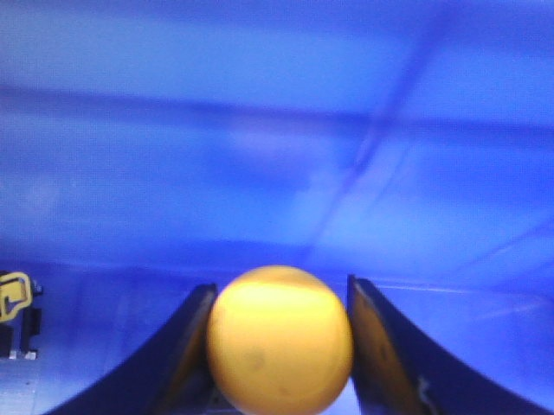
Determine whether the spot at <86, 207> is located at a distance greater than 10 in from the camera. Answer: Nope.
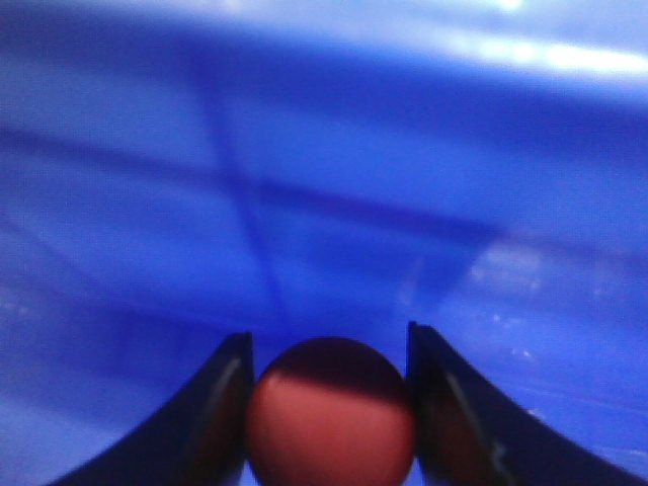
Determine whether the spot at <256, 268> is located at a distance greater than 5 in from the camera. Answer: Nope.
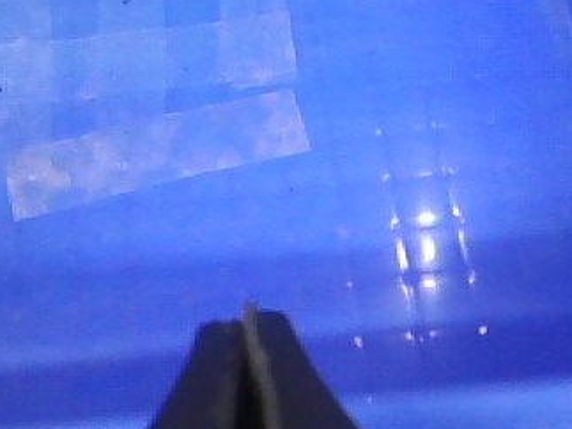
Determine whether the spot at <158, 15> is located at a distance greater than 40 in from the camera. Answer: Nope.
